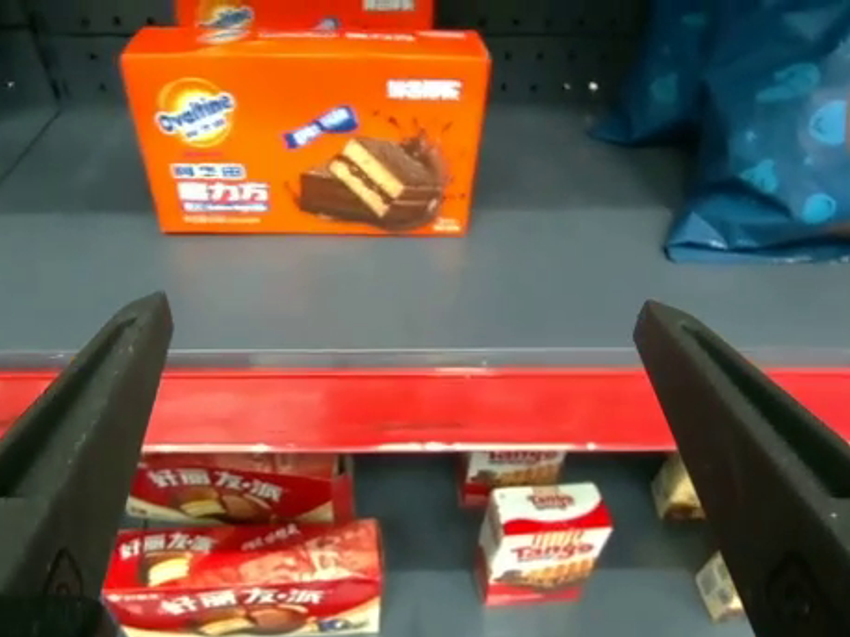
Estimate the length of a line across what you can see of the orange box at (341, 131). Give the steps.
Real size ~ 19.0 cm
Opposite edges: (135, 129), (480, 134)
Apparent size = sqrt((480 - 135)**2 + (134 - 129)**2) = 345 px
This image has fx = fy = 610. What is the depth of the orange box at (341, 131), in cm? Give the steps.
Depth = focal length * real size / apparent size = 610 * 19.0 / 345 = 33.6 cm
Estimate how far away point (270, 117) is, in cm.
33.2
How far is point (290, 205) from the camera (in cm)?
36.7
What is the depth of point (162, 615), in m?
0.56
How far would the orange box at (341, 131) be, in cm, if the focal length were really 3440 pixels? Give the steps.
Depth = focal length * real size / apparent size = 3440 * 19.0 / 345 = 189.4 cm
